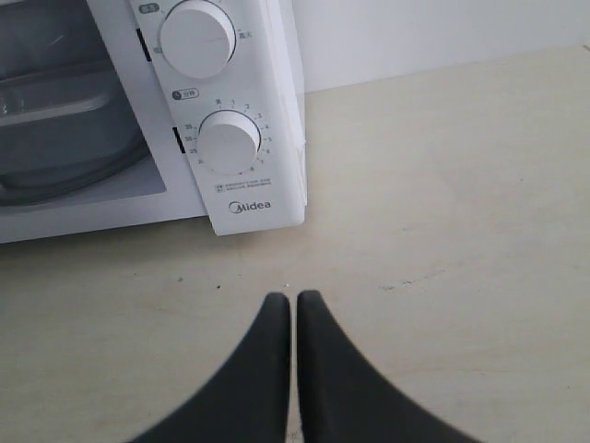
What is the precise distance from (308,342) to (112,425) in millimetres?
266

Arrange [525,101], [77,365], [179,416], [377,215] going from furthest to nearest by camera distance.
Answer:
[525,101] → [377,215] → [77,365] → [179,416]

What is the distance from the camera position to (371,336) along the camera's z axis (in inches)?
12.47

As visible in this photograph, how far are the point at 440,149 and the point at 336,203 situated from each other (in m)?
0.137

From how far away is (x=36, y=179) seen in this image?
18.48 inches

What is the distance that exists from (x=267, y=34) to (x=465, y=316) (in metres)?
0.235

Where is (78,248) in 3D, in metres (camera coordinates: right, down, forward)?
(-0.216, 0.047, 0.461)

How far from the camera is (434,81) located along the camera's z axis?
63.5 cm

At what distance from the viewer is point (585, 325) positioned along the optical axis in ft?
0.968

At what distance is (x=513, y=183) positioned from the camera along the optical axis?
0.425 metres

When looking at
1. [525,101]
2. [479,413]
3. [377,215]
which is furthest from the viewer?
[525,101]

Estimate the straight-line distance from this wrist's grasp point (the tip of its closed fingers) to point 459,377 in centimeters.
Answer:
20.5

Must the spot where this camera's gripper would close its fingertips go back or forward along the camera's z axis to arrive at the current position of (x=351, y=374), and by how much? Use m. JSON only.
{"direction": "back", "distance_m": 0.042}

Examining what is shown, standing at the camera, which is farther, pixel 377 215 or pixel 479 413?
pixel 377 215

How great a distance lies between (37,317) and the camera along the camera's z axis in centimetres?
39.2

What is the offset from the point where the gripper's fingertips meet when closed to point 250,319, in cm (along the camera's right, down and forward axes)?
(-3.5, 5.7, 22.8)

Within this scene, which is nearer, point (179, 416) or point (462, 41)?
point (179, 416)

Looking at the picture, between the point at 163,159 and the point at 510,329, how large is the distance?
0.289m

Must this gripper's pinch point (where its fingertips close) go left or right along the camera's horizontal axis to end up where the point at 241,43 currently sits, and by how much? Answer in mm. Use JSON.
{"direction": "left", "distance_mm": 36}

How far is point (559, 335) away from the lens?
293 mm

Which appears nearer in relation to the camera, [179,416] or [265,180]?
[179,416]

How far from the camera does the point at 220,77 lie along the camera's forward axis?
31.5 centimetres

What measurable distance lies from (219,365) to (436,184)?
26.3 cm

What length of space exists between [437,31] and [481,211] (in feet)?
1.076

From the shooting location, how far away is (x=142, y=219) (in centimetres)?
43.5

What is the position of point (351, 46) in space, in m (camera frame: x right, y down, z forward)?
(0.081, -0.216, 0.636)

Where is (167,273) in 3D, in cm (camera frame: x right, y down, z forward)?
(-11.3, 6.4, 40.8)
